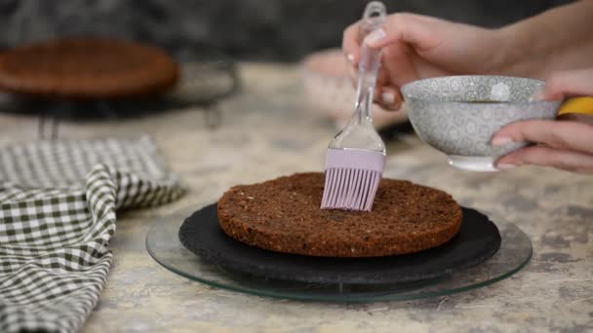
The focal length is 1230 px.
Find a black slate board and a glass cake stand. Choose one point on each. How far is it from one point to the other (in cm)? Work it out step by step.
Black slate board: at (340, 271), depth ≈ 93.5 cm
Glass cake stand: at (334, 292), depth ≈ 94.2 cm
Gap across the image ≈ 1.8 cm
Depth gap = 94.2 - 93.5 = 0.7 cm
Straight-line distance = √(gap across the image² + depth gap²) = √(1.8² + 0.7²) = 1.9 cm
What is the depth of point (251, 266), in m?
0.94
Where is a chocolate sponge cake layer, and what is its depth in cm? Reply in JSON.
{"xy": [337, 229], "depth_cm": 97.1}
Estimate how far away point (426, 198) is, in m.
1.05
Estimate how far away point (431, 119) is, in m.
0.99
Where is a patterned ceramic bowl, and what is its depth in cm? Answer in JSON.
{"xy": [472, 114], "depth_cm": 97.8}
